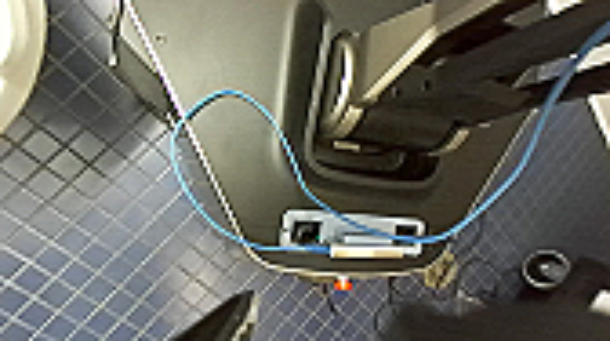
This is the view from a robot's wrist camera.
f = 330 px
the floor @ x=81, y=226 depth (cm) ... 64.5
range to the surface at x=205, y=299 (cm) ... 76.1
the surface at x=339, y=34 observed depth (cm) ... 37.4
farther from lens, the surface at x=502, y=288 or the surface at x=266, y=81 ... surface at x=502, y=288
the surface at x=52, y=270/the surface at x=310, y=270 closer to camera ... surface at x=310, y=270
range the floor @ x=81, y=226 to the surface at x=495, y=128 (cm) ... 78.4
the surface at x=495, y=128 depth (from camera) (cm) ... 53.1
